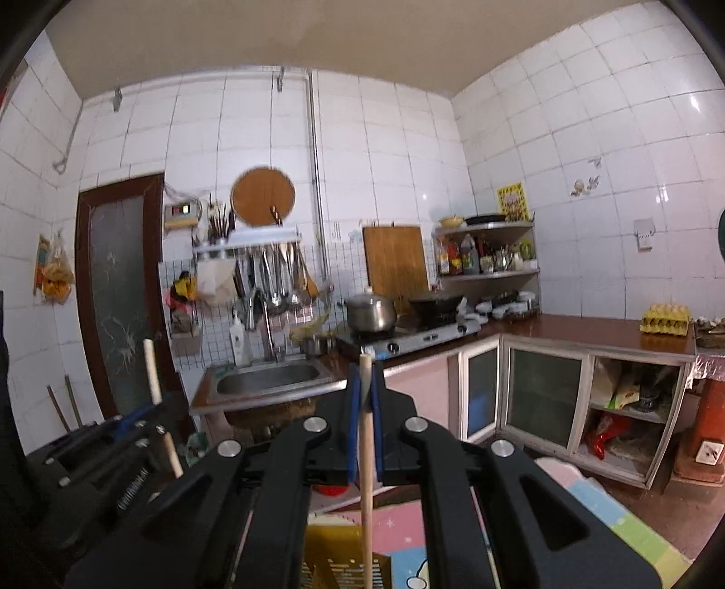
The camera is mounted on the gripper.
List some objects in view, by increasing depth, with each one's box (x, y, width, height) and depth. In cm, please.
1. stainless steel sink: [209, 357, 125, 44]; 111.3 cm
2. gas stove: [337, 317, 144, 43]; 125.8 cm
3. stainless steel pot: [345, 292, 52, 41]; 128.7 cm
4. white soap bottle: [230, 309, 22, 58]; 134.2 cm
5. metal ladle: [261, 248, 27, 67]; 137.9 cm
6. round wooden cutting board: [231, 167, 64, 59]; 140.3 cm
7. black wok: [408, 292, 55, 30]; 143.0 cm
8. stainless steel pot: [300, 334, 29, 24]; 145.6 cm
9. metal ladle: [286, 243, 25, 66]; 145.9 cm
10. rectangular wooden cutting board: [363, 226, 66, 88]; 177.1 cm

